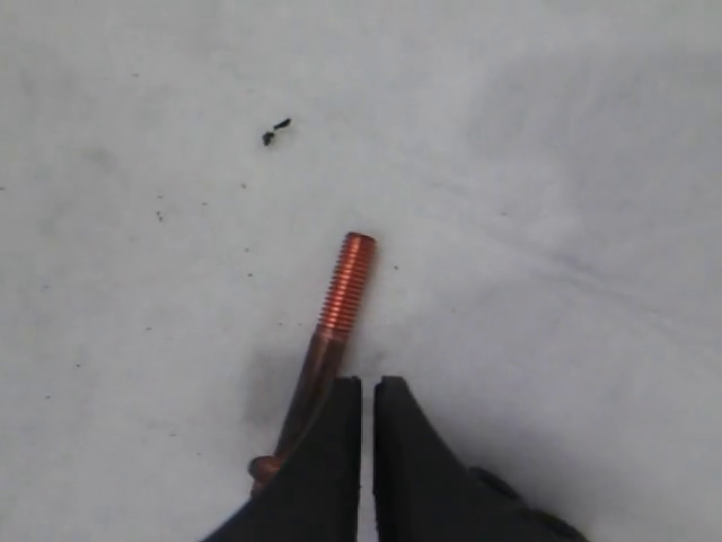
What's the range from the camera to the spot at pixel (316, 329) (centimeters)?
The spot at pixel (316, 329) lies at roughly 15 cm from the camera.
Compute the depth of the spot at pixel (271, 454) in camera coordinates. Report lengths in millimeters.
In camera coordinates, the spot at pixel (271, 454) has a depth of 156 mm.
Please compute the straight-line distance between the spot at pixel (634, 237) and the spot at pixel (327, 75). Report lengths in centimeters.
As the crow flies, the spot at pixel (634, 237) to the spot at pixel (327, 75) is 10 cm.
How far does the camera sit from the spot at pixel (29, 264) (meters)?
The distance between the lens and the spot at pixel (29, 264) is 0.15 m.
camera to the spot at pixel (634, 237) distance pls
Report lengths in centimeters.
Looking through the camera, the spot at pixel (634, 237) is about 16 cm away.
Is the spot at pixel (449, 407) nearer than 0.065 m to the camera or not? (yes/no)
No.
